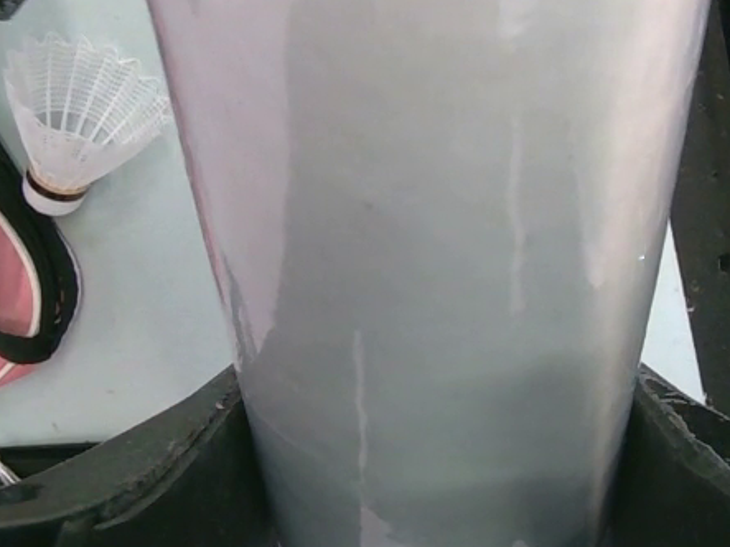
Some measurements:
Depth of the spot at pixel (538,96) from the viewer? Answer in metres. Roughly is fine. 0.06m.
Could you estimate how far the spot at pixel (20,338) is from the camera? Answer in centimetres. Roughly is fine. 35cm.
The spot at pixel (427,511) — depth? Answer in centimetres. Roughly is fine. 9cm.
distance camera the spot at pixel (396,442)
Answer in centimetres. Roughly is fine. 8cm.
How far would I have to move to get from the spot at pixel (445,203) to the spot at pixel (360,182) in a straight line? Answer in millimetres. 8mm.
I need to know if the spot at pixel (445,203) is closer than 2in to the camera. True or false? False.
